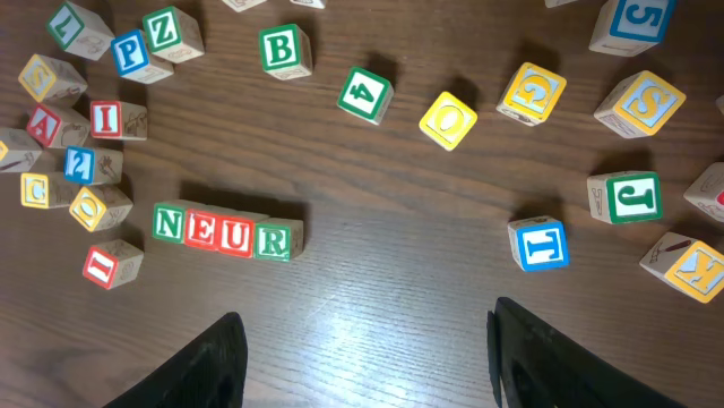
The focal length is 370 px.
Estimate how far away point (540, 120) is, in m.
0.238
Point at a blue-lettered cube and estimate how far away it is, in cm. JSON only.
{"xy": [536, 234], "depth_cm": 24.5}
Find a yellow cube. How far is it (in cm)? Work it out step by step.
Location: (448, 120)
Endpoints: (433, 140), (462, 103)
Size in pixels = √((462 − 433)² + (140 − 103)²) = 47 px
True size ≈ 3.1 cm
Distance = focal length × true size ÷ size in pixels = 370 × 3.1 ÷ 47 = 24.4 cm
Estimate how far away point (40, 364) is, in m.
0.383
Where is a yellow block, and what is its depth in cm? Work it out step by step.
Location: (695, 273)
Endpoints: (685, 292), (716, 251)
Size in pixels = √((716 − 685)² + (292 − 251)²) = 51 px
True size ≈ 3.0 cm
Distance = focal length × true size ÷ size in pixels = 370 × 3.0 ÷ 51 = 21.8 cm
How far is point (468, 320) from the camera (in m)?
0.289
